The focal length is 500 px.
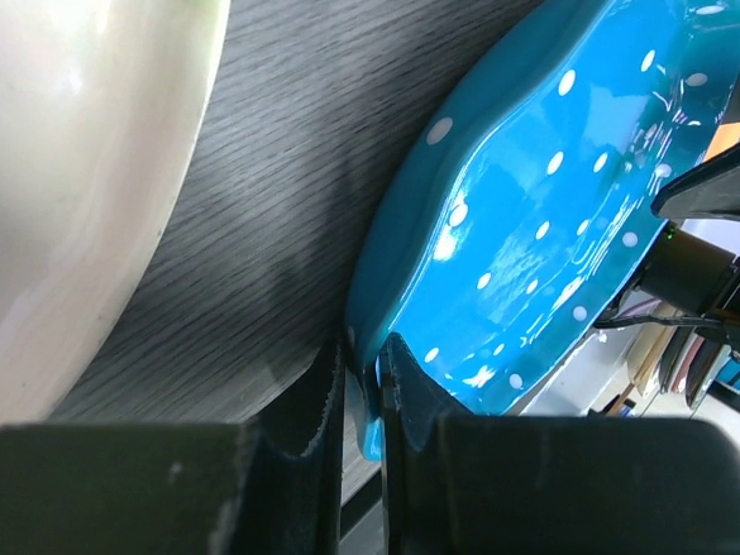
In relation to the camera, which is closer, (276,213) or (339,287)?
(276,213)

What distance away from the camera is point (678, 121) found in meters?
0.204

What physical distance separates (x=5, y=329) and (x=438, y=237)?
8.2 cm

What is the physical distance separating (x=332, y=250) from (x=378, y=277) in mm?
15

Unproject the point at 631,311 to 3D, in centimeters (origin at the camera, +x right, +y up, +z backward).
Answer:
(24.8, -3.2, -46.3)

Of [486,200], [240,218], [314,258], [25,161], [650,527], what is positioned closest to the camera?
[650,527]

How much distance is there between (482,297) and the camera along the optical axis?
19.1 centimetres

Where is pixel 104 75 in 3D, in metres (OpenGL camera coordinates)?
(-0.037, 0.029, -0.070)

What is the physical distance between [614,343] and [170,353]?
652mm

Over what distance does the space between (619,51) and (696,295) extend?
32.1cm

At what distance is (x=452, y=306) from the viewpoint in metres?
0.177

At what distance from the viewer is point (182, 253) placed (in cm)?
9.5

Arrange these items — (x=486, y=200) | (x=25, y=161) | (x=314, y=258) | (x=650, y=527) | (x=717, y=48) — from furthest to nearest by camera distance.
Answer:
(x=717, y=48), (x=486, y=200), (x=314, y=258), (x=25, y=161), (x=650, y=527)

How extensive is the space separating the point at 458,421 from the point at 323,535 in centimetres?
3.8

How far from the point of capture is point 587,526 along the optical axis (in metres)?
0.030

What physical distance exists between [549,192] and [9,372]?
0.168m

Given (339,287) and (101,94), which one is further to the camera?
(339,287)

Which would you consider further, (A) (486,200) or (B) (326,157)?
(A) (486,200)

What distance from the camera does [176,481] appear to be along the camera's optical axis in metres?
0.032

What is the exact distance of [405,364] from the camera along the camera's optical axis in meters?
0.111

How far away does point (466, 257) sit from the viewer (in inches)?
6.51

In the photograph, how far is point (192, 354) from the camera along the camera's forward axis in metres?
0.111

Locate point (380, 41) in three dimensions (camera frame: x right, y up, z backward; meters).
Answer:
(0.002, 0.049, -0.103)
